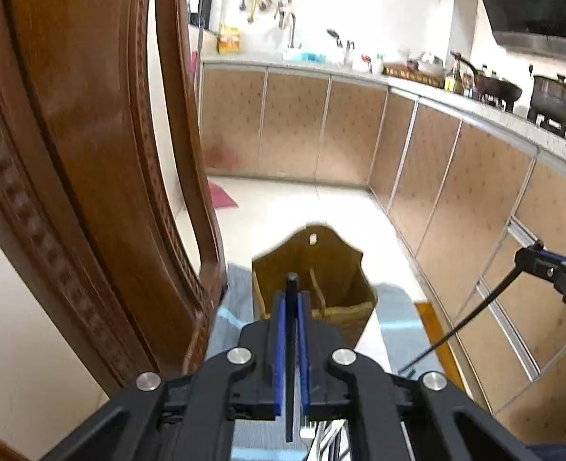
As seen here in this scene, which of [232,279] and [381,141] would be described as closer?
[232,279]

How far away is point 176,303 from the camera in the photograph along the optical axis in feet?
0.845

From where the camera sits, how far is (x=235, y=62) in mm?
1475

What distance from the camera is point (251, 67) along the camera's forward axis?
149.9 centimetres

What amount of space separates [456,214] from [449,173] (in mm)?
173

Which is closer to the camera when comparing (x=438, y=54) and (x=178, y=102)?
(x=178, y=102)

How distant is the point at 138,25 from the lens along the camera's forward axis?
17.2 centimetres

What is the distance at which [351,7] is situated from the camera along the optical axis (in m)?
1.631

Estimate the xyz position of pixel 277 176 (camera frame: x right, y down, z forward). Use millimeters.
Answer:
(-40, -352, 1906)

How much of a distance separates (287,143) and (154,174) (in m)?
1.633

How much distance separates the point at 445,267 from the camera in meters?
1.019

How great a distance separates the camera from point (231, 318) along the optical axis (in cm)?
43.0

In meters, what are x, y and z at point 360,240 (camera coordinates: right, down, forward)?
(0.389, 0.050, 1.443)

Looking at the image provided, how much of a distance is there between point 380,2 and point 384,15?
0.340ft

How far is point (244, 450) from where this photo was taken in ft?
0.915

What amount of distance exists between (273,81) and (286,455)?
1704 millimetres

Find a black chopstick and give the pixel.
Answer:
(290, 399)

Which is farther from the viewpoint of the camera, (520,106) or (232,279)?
(520,106)
